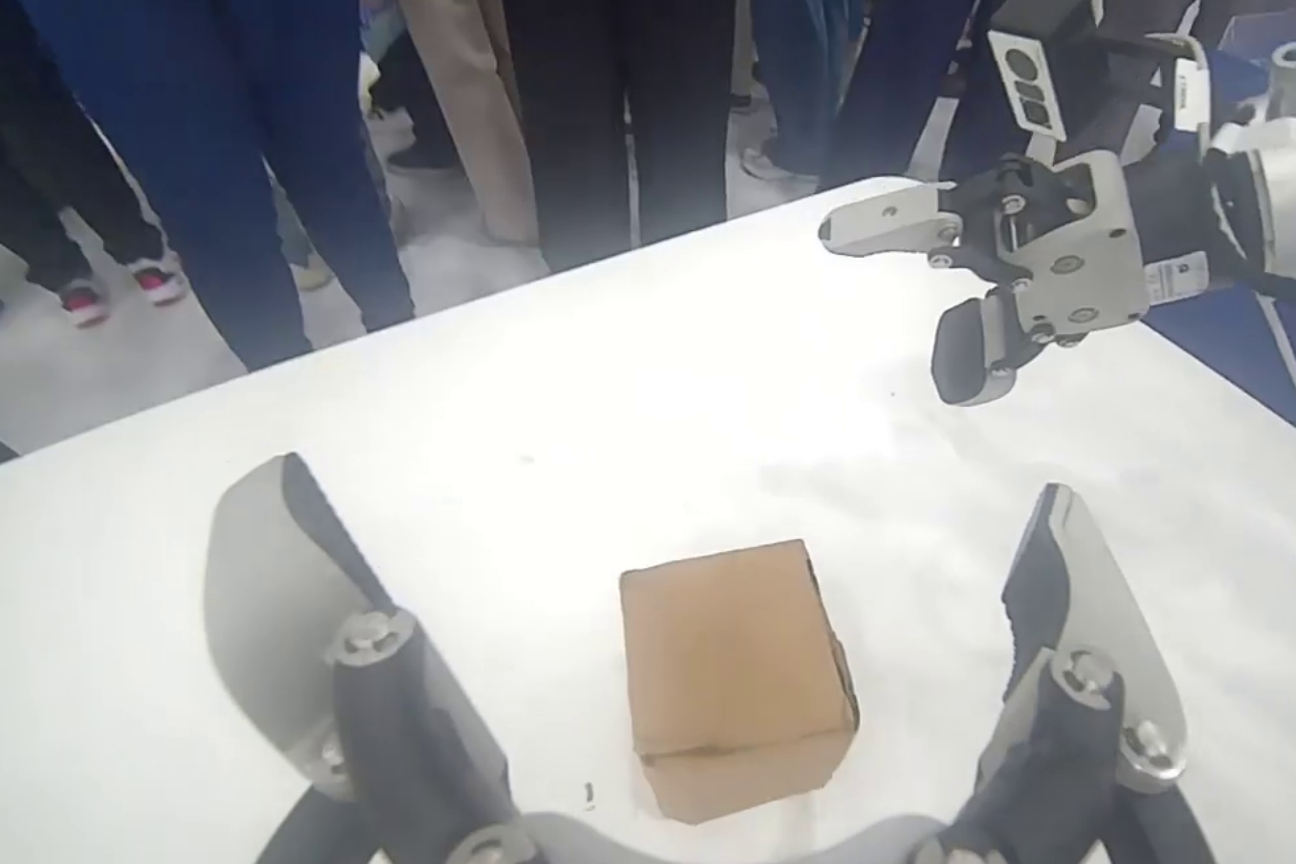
Prompt: i need the depth for the carton
Response: 23.8 centimeters

Prompt: The carton width?
Response: 8.3 centimeters

